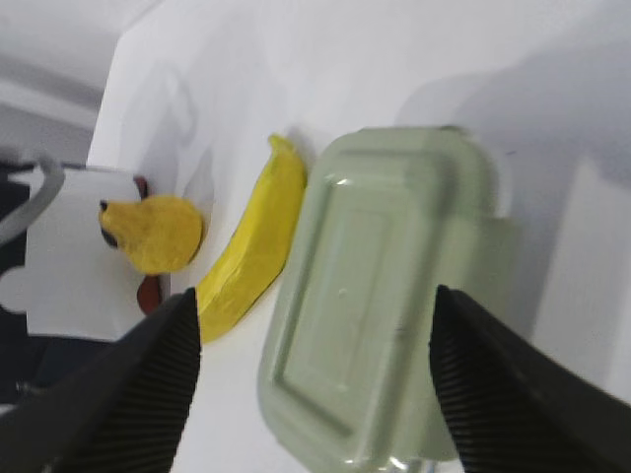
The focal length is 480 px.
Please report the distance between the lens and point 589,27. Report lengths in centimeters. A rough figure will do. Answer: 21 centimeters.
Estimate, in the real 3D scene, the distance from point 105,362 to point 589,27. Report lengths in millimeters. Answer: 222 millimeters.
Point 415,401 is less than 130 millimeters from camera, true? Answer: No.
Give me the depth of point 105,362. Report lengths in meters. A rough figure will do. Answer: 0.08 meters.
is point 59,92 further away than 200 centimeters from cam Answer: No.
